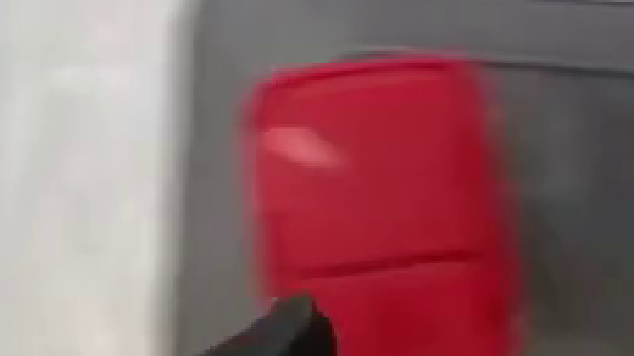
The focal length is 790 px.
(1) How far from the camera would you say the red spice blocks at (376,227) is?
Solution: 15.8 cm
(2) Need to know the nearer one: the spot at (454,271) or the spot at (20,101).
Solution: the spot at (454,271)
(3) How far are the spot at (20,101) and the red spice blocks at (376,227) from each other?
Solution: 14.4 cm
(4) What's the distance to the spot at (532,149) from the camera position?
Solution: 24.0 cm
